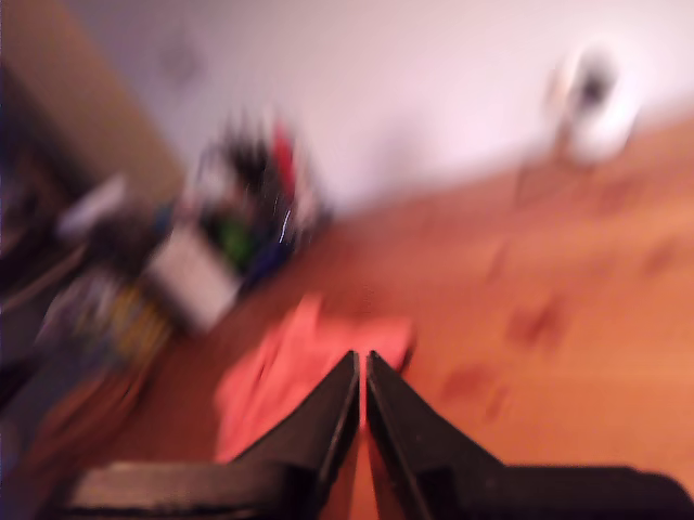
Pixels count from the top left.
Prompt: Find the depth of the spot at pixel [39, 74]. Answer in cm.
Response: The camera is 107.1 centimetres from the spot at pixel [39, 74].

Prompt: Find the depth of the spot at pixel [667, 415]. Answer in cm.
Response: The camera is 29.5 centimetres from the spot at pixel [667, 415].

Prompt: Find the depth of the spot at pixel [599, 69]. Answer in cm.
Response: The camera is 65.2 centimetres from the spot at pixel [599, 69].

